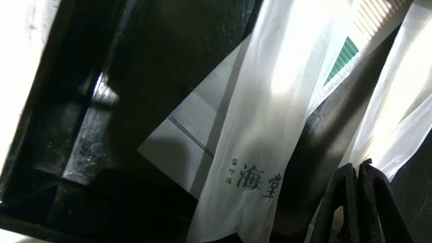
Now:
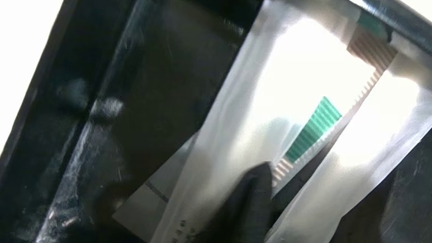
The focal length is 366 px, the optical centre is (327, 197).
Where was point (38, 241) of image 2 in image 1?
[65, 175]
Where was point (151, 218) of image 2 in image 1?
[174, 153]
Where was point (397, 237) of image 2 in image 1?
[410, 176]
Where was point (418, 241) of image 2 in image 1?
[430, 180]
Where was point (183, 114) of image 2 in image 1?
[202, 48]
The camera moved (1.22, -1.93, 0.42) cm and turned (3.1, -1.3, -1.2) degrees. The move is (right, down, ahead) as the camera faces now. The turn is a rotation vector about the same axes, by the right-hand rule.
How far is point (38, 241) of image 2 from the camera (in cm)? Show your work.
In image 1: (65, 175)
Lens distortion: small
With the camera's turn undone = (65, 175) rotated by (-3.1, 1.3, 1.2) degrees = (78, 190)
Shift in y = 190 - 241 = -51 px
Pixels from centre = 190 - 197 = -7 px
Depth = (focal length * move down - pixels from centre * move ahead) / shift = (366 * (-1.93) - (-7) * 0.42) / (-51) = (-706.38 - (-2.94)) / (-51) = -703.44 / (-51) = 13.8 cm
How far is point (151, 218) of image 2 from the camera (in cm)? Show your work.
In image 1: (174, 153)
Lens distortion: small
With the camera's turn undone = (174, 153) rotated by (-3.1, 1.3, 1.2) degrees = (185, 170)
Shift in y = 170 - 218 = -48 px
Pixels from centre = 170 - 197 = -27 px
Depth = (focal length * move down - pixels from centre * move ahead) / shift = (366 * (-1.93) - (-27) * 0.42) / (-48) = (-706.38 - (-11.34)) / (-48) = -695.04 / (-48) = 14.5 cm
